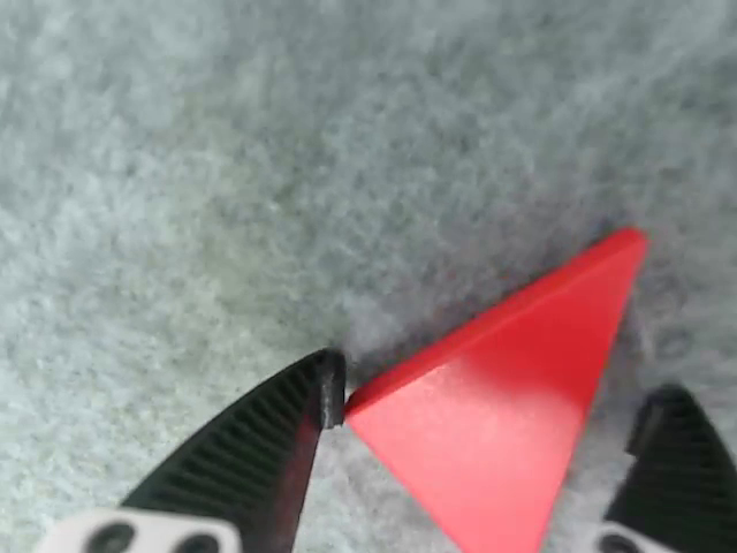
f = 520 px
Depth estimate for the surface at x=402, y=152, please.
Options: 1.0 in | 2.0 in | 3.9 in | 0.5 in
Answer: 3.9 in
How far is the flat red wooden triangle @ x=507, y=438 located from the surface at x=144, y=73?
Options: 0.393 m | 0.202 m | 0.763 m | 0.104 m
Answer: 0.104 m
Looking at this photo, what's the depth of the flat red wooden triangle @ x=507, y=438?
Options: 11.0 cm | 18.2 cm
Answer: 11.0 cm
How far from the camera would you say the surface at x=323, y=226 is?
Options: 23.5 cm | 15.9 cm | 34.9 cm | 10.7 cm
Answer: 10.7 cm
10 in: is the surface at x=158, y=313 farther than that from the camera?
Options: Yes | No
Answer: No
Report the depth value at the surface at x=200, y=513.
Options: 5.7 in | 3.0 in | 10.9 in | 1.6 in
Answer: 3.0 in
